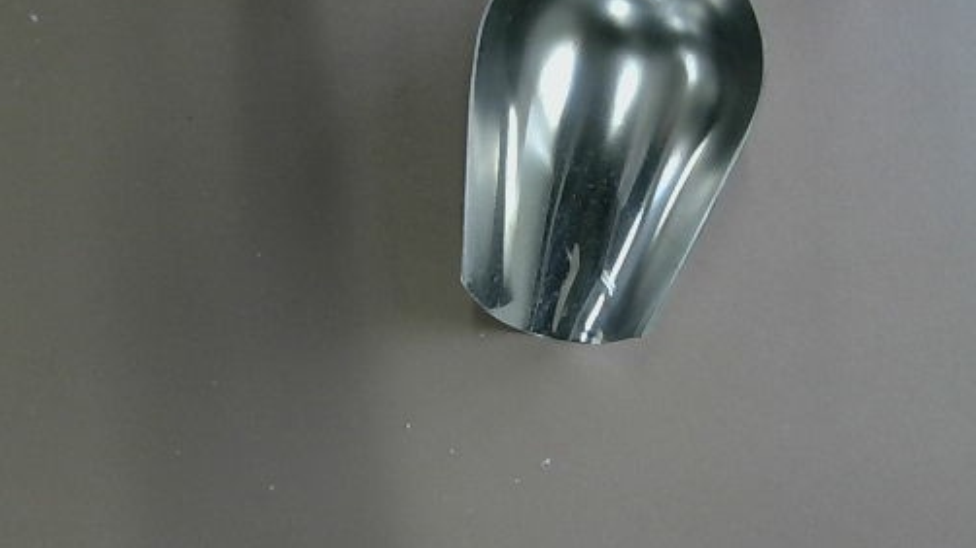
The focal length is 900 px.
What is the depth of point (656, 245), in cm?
31.5
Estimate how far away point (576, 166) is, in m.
0.314
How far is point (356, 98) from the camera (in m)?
0.332
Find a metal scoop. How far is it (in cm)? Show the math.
Position in the image: (619, 59)
Endpoints: (474, 63), (756, 94)
Span in the image = sqrt((756 - 474)**2 + (94 - 63)**2) = 284 px
Actual span ~ 9.5 cm
Distance = focal length * actual span / span in the image = 900 * 9.5 / 284 = 30.1 cm
